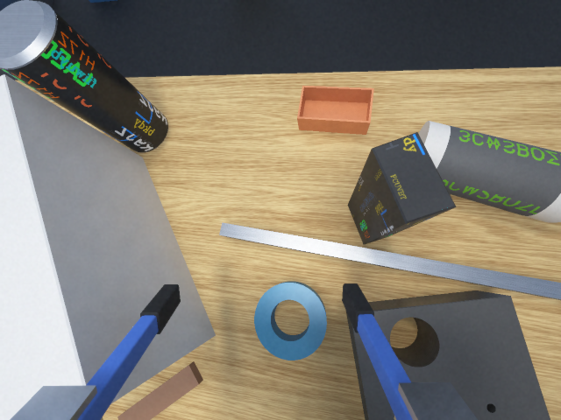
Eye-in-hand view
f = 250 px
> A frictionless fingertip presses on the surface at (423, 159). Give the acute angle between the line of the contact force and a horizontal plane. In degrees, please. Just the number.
89
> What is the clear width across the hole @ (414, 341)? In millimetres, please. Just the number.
31
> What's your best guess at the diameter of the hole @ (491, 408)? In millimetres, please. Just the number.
5
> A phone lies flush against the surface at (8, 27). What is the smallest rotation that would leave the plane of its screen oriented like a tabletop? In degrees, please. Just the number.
0
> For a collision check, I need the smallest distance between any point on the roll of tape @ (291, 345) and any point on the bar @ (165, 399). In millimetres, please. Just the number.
68
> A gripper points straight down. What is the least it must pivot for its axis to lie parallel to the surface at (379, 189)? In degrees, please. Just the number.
0
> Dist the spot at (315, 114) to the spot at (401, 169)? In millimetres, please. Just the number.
167
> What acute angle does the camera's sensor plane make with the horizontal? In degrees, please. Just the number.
15
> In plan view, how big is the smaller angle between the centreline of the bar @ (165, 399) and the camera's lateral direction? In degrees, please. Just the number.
35
